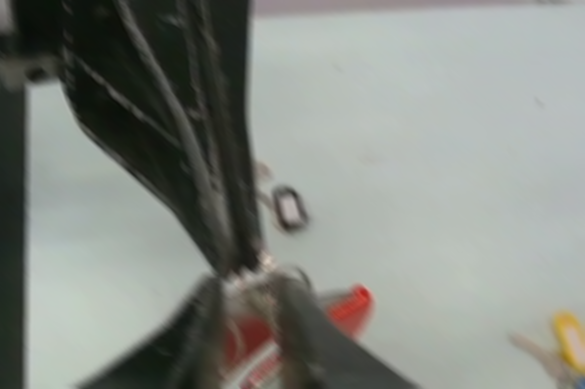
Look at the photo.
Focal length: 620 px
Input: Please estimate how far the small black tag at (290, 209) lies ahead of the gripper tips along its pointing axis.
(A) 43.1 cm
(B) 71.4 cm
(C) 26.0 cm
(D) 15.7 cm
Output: C
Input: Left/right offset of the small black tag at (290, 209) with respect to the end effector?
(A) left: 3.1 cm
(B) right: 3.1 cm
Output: B
